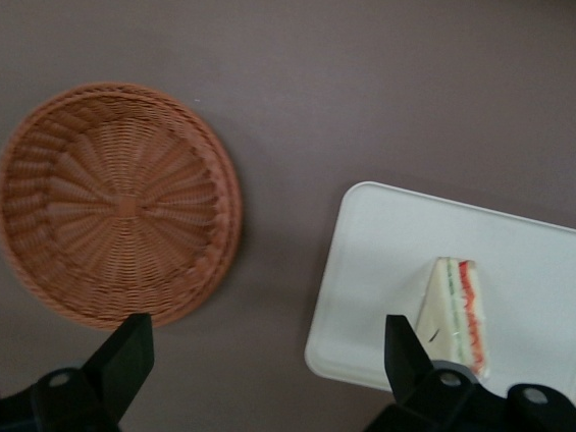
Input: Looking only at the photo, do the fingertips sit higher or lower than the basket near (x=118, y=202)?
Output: lower
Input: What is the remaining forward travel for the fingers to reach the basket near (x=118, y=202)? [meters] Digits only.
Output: 0.339
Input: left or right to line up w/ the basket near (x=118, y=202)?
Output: left
